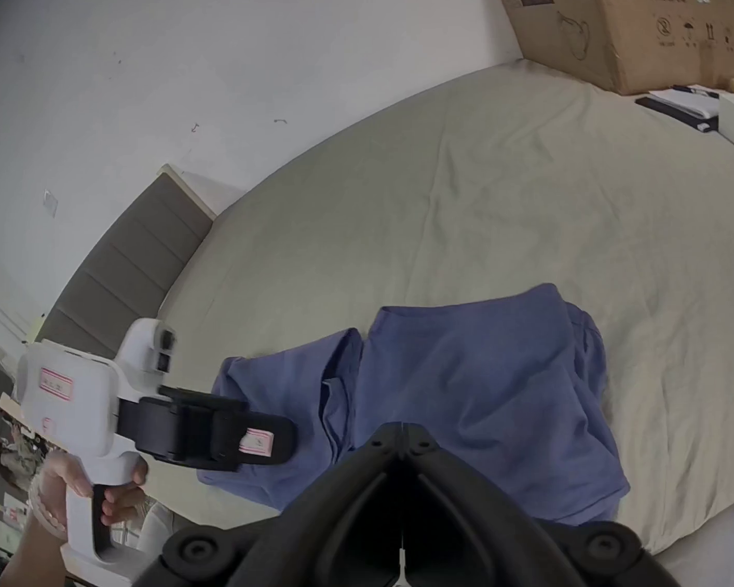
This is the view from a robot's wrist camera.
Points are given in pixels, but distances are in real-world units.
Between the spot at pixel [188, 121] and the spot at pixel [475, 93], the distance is 112.9 centimetres.
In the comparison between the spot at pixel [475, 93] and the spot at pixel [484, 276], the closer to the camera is the spot at pixel [484, 276].
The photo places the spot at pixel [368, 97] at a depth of 93.2 centimetres.
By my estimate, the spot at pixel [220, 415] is 17.0 centimetres from the camera.
